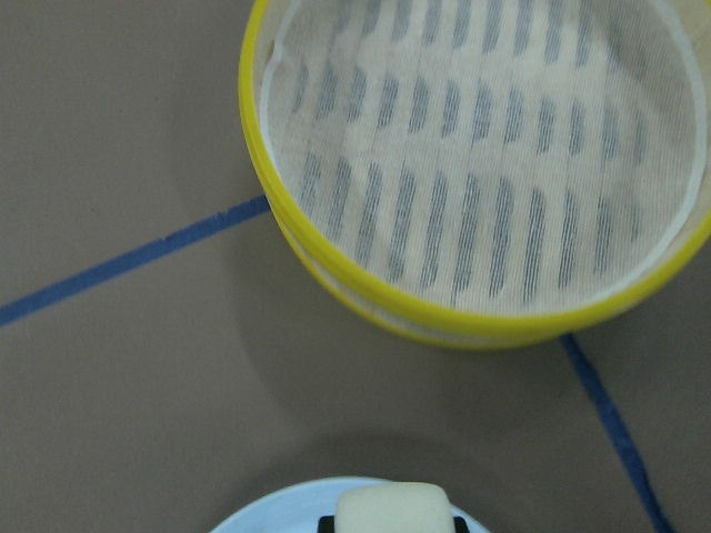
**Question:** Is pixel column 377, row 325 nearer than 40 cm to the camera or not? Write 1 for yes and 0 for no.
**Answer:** 1

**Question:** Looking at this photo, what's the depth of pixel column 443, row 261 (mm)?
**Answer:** Estimated at 237 mm.

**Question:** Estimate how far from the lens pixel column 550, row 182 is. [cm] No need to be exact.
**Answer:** I'd say 25 cm.

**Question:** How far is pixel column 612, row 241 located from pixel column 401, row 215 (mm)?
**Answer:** approx 98 mm

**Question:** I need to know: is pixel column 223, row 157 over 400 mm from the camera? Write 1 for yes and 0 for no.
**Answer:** 0

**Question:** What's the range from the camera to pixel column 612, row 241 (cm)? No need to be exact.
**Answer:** The camera is 24 cm from pixel column 612, row 241.

